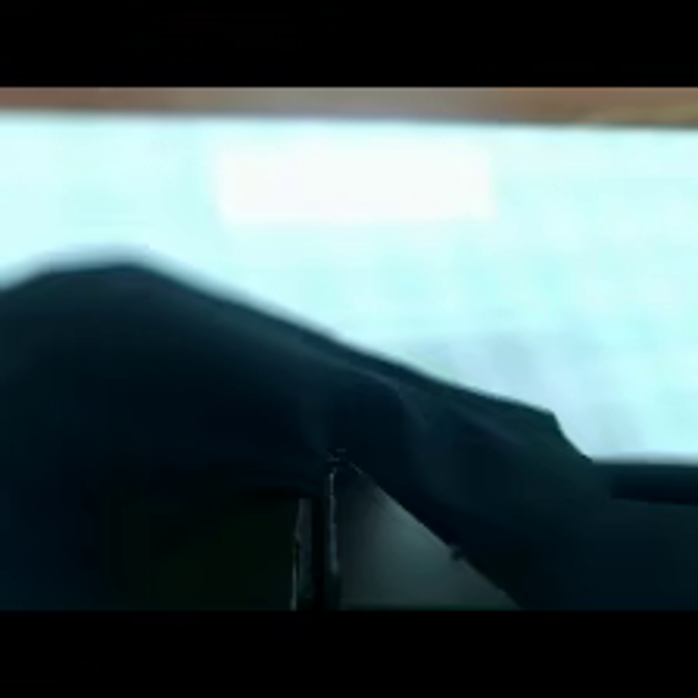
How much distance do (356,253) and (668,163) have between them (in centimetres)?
41.2

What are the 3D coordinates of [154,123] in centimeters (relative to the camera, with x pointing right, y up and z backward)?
(-12.8, 17.9, -56.2)

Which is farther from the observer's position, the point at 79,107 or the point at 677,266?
the point at 677,266

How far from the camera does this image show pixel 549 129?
0.735 m

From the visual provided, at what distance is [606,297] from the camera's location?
2.182 ft

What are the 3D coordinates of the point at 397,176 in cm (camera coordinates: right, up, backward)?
(6.1, 15.8, -63.7)

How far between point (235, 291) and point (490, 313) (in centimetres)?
21.3

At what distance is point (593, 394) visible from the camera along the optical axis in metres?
0.611

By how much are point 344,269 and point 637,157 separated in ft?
1.289

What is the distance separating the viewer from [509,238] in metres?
0.655

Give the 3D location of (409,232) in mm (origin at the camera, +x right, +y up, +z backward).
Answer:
(70, 106, -616)

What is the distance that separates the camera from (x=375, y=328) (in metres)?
0.560

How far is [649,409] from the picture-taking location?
0.626 metres

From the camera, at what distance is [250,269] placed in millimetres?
543

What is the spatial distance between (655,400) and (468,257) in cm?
20.0

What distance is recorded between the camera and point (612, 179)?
74.3 centimetres

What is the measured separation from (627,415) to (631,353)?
62 millimetres

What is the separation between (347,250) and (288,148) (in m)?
0.101

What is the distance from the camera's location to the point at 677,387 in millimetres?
649
